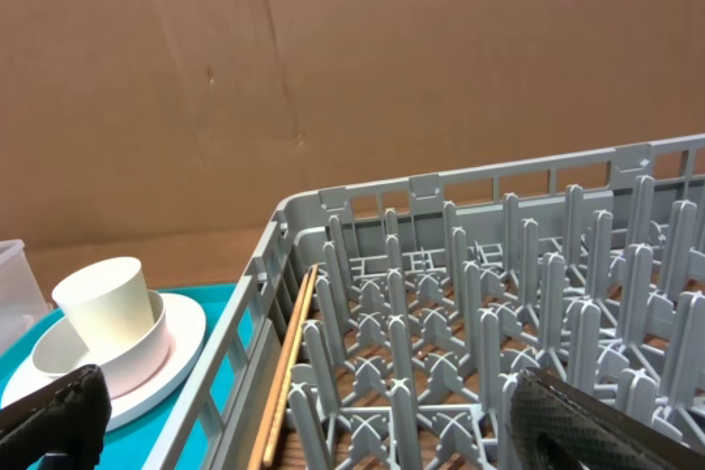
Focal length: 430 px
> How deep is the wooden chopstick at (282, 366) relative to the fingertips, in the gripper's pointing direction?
~0.19 m
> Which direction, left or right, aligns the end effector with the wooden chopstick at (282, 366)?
left
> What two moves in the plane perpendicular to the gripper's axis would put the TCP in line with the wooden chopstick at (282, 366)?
left: 0.02 m, then down: 0.16 m
